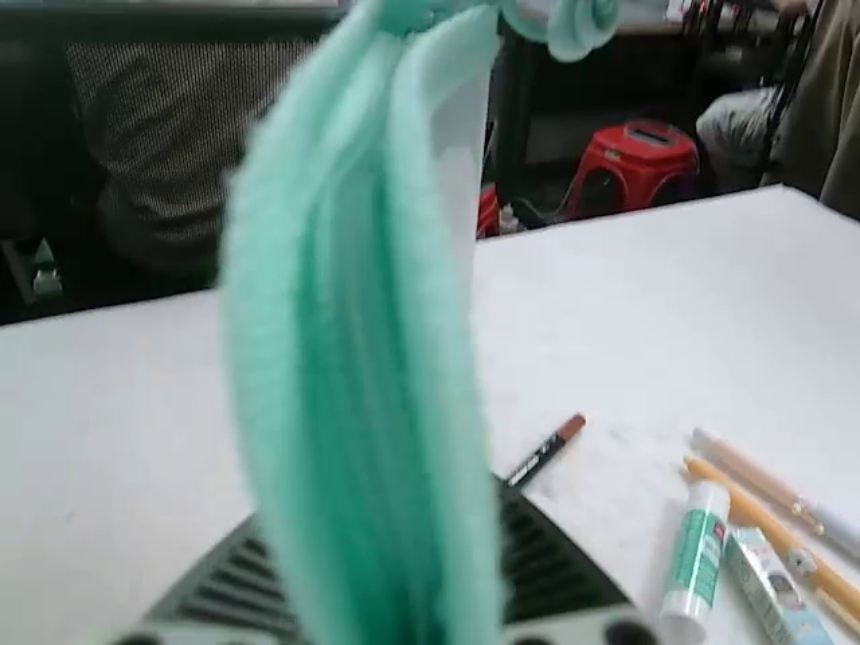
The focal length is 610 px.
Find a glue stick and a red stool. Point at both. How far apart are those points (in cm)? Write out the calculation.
Glue stick: pixel (688, 601), depth ~ 25.8 cm
Red stool: pixel (640, 164), depth ~ 142.9 cm
Gap in the image plane ~ 61.8 cm
Depth gap = 142.9 - 25.8 = 117.1 cm
Straight-line distance = sqrt(gap in the image plane**2 + depth gap**2) = sqrt(61.8**2 + 117.1**2) = 132.4 cm
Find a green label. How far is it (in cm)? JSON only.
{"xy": [696, 550], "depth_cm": 27.7}
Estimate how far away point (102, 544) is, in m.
0.289
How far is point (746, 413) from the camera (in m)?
0.378
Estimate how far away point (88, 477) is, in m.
0.320
